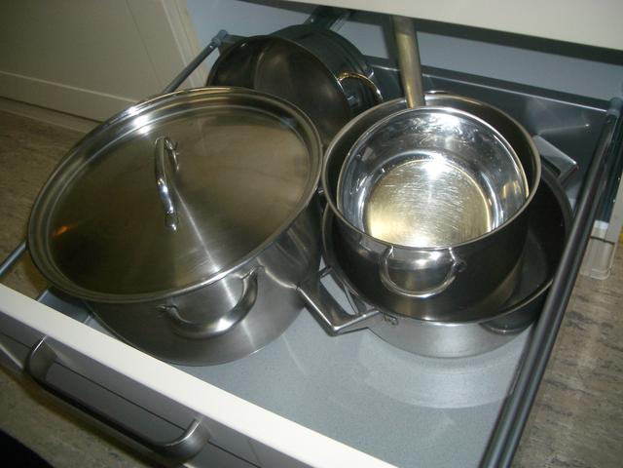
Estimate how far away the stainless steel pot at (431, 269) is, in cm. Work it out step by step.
Opposite edges: (431, 92), (431, 317)
Physical size ≈ 26.9 cm
Apparent size = 317 - 92 = 225 px
Focal length ≈ 630 px
Distance = focal length · physical size / apparent size = 630 · 26.9 / 225 = 75.3 cm
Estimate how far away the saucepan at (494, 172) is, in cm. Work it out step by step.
Opposite edges: (430, 92), (430, 317)
Physical size ≈ 26.9 cm
Apparent size = 317 - 92 = 225 px
Distance = focal length · physical size / apparent size = 630 · 26.9 / 225 = 75.3 cm
